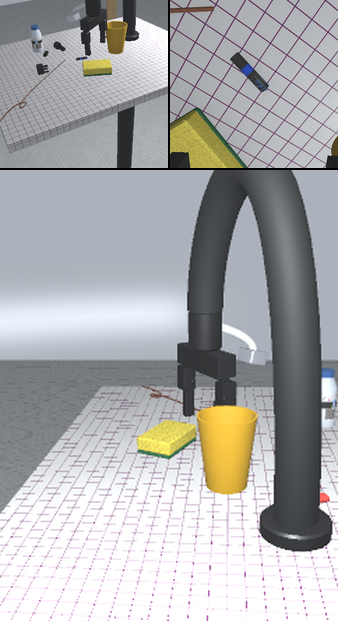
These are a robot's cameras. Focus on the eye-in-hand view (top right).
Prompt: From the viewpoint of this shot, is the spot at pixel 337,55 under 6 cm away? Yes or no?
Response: no

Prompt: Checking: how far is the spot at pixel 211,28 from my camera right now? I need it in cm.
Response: 14.3 cm, roughly.

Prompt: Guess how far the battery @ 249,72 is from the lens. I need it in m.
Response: About 0.141 m from the camera.

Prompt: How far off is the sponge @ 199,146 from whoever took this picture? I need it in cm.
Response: I'd say 14.3 cm.

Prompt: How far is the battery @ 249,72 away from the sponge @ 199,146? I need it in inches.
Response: 3.2 in or so.

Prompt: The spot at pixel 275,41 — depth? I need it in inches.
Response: Looks like 5.6 in.

